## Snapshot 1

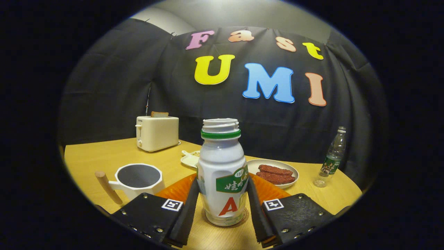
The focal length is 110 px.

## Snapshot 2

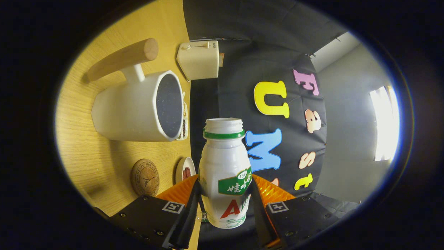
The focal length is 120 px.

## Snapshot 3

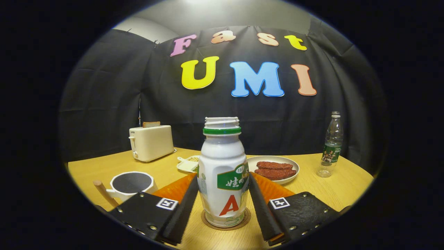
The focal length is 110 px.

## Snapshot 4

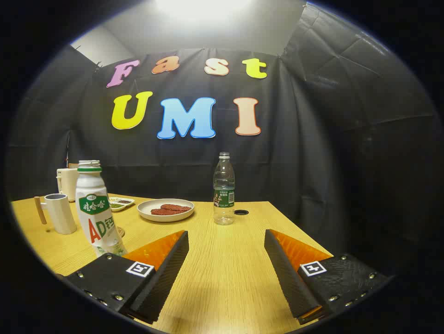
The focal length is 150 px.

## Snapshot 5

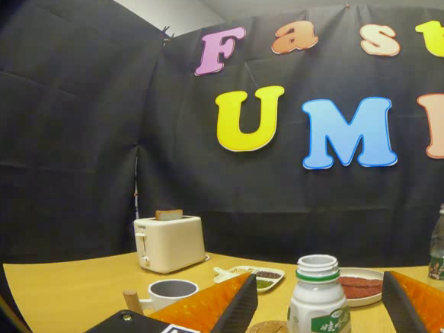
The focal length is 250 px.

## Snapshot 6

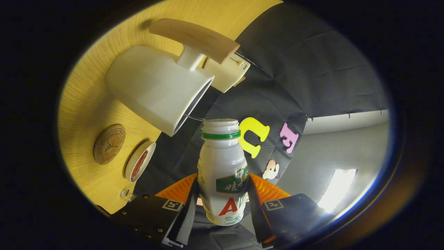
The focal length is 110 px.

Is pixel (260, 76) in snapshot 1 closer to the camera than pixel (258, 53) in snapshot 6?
yes

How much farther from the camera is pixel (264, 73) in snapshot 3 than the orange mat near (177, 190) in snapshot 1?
56.1 cm

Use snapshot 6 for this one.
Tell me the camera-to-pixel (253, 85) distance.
about 103.0 cm

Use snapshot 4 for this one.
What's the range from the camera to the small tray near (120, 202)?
about 50.5 cm

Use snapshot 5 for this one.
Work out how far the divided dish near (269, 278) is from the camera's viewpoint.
about 55.0 cm

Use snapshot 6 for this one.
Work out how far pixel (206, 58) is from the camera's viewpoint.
about 41.5 cm

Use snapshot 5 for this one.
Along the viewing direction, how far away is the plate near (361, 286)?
about 36.0 cm

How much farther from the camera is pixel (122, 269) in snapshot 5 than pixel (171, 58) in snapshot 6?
65.0 cm

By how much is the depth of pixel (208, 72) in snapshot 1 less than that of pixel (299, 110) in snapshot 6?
52.5 cm

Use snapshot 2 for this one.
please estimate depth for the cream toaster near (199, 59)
about 45.3 cm

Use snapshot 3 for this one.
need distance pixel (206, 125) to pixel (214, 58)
about 90.1 cm

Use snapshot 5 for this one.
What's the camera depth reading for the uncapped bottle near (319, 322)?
about 14.9 cm

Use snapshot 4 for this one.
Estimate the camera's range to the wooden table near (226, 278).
about 16.8 cm

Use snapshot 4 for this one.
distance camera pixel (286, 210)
about 81.8 cm

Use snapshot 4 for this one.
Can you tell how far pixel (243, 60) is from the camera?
about 86.5 cm

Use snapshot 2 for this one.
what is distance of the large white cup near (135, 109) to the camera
about 7.1 cm

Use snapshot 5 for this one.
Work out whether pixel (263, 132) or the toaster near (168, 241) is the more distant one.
pixel (263, 132)

